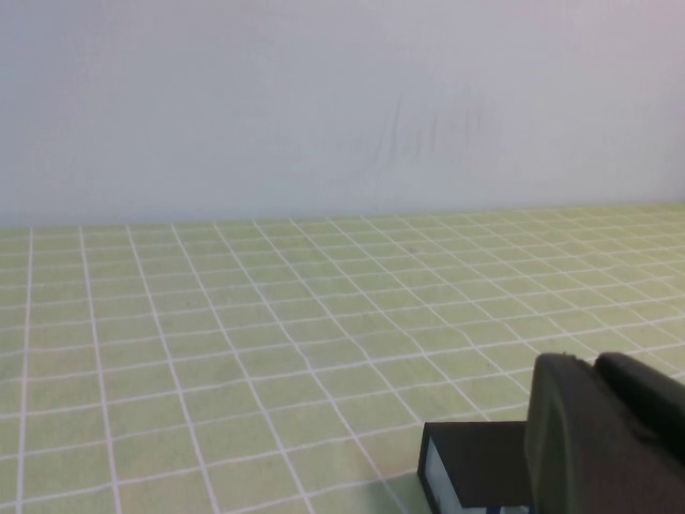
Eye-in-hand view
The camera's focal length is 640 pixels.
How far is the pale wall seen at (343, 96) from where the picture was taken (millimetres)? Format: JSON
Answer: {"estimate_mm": 782}
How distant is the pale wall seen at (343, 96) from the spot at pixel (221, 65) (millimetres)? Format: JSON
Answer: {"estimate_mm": 152}
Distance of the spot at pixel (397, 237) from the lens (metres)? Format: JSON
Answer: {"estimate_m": 0.798}
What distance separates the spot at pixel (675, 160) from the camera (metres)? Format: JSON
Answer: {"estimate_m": 1.026}
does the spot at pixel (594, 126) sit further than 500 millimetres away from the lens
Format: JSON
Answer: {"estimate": true}
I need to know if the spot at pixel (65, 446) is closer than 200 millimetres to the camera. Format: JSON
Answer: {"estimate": false}
